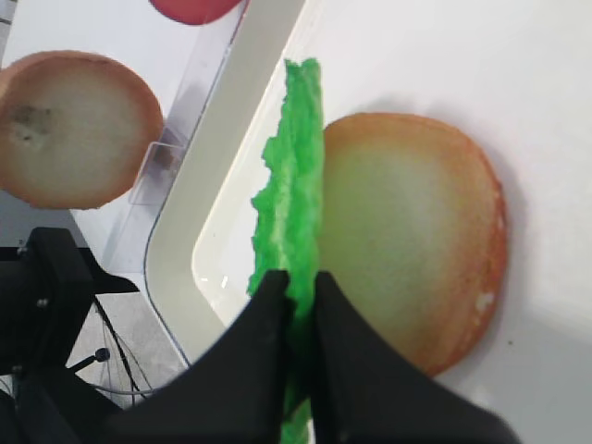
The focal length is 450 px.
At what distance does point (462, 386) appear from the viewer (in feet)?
0.502

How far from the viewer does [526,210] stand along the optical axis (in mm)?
144

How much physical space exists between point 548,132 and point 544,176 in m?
0.014

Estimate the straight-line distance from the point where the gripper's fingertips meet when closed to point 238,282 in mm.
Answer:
121

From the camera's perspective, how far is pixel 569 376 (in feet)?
0.435

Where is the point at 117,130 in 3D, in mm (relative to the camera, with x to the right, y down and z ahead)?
(-107, -46, 268)

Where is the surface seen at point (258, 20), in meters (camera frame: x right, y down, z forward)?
(-0.019, -0.089, 0.216)

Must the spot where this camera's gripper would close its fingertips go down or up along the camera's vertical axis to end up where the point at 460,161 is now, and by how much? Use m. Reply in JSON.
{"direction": "up", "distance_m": 0.040}

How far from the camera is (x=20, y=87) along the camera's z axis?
0.741 ft

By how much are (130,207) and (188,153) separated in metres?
0.117

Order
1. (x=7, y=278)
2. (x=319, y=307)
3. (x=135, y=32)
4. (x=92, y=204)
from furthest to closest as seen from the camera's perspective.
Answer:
(x=7, y=278) → (x=135, y=32) → (x=92, y=204) → (x=319, y=307)

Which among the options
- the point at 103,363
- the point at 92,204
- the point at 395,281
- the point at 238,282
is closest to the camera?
the point at 395,281

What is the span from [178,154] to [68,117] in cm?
6.3

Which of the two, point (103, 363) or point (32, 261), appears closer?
point (32, 261)

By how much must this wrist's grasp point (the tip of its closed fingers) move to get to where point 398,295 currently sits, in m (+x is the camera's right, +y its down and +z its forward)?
(0.034, 0.005, 0.032)

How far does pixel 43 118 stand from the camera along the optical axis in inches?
9.43

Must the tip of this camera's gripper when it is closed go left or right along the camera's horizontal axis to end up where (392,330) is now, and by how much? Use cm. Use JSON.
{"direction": "right", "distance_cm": 3.2}

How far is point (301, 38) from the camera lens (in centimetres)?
22.1

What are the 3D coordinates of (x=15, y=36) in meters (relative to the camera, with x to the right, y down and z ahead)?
(-0.340, -0.206, 0.546)

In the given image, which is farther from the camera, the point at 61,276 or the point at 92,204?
the point at 61,276

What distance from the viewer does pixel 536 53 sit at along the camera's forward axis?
14.7 cm

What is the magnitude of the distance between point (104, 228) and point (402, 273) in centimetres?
27.6

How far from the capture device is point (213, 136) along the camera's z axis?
0.775 ft

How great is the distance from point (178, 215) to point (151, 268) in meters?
0.033

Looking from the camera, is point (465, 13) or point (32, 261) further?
point (32, 261)

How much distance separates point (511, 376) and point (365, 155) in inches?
3.45

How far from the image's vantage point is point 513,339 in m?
0.143
